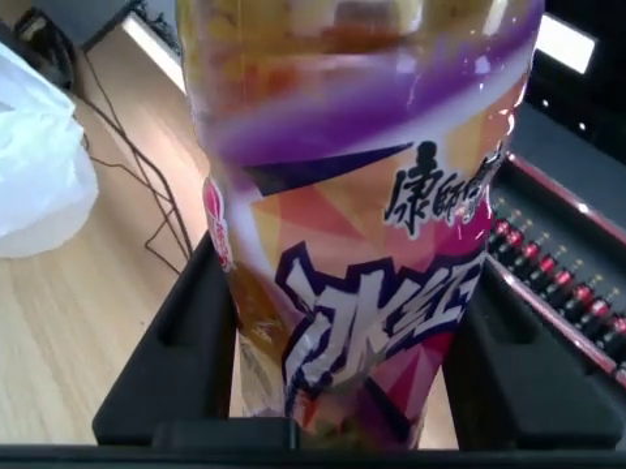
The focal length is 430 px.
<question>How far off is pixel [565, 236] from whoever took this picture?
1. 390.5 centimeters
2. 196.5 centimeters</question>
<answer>2.</answer>
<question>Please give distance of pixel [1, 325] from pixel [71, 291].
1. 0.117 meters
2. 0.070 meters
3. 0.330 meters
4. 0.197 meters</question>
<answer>2.</answer>
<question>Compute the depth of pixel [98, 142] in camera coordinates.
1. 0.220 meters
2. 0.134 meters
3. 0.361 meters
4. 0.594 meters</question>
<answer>4.</answer>
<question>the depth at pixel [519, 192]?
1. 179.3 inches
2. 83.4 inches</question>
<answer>2.</answer>
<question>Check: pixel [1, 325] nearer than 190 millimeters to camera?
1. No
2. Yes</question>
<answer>1.</answer>
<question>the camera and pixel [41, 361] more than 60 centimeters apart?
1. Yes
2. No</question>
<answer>2.</answer>
